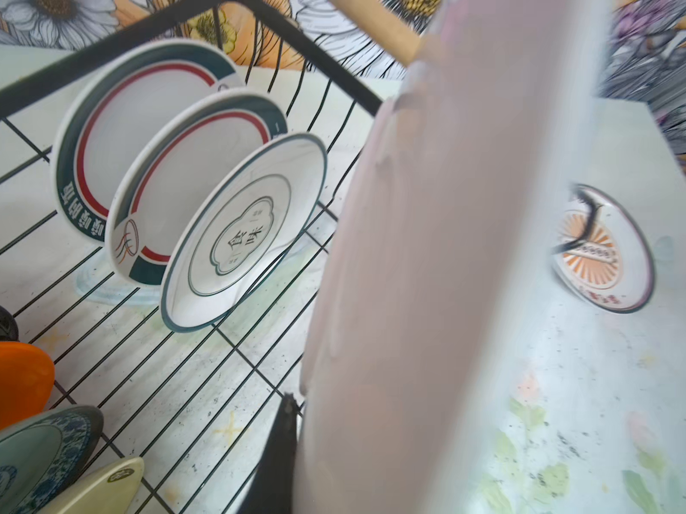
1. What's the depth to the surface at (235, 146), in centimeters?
20.7 cm
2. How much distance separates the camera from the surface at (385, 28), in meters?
0.188 m
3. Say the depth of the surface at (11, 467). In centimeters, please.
17.1 cm
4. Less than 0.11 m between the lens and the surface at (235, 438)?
No
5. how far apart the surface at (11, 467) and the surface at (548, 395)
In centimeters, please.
50.5 cm
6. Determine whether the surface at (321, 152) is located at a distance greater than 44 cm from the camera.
No
